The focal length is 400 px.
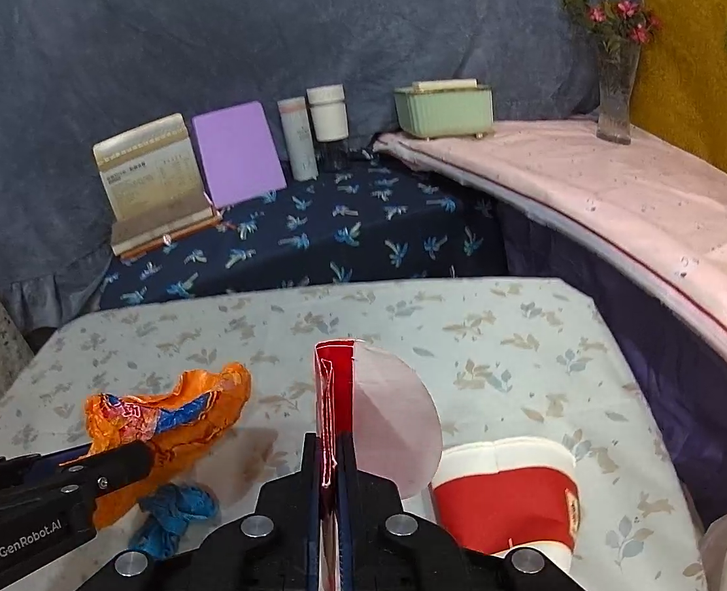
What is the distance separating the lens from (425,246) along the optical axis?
69.3 centimetres

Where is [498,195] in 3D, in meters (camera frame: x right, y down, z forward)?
(0.200, -0.152, 0.567)

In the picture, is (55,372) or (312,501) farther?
(55,372)

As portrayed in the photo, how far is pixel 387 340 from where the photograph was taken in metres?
0.338

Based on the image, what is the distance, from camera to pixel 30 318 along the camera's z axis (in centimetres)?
68.6

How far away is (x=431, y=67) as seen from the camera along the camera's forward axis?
2.786ft

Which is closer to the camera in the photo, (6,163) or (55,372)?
(55,372)

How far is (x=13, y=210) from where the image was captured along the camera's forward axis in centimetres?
59.7

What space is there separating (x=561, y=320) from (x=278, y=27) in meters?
0.793

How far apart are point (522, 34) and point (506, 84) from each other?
0.494 feet

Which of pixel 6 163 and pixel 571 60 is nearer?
pixel 6 163

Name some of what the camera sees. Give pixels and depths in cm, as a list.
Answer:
- table (524, 352): 30.8 cm
- flattened red envelope (327, 405): 12.2 cm
- orange bag (170, 424): 17.3 cm

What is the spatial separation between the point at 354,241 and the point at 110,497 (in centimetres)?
52.4

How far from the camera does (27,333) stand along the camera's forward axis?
679mm

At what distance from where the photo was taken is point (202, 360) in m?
0.350

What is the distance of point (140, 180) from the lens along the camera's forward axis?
73.6 centimetres

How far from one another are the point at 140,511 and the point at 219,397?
11.8 centimetres

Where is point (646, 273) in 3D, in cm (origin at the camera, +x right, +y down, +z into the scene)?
(29.5, -3.3, 34.6)
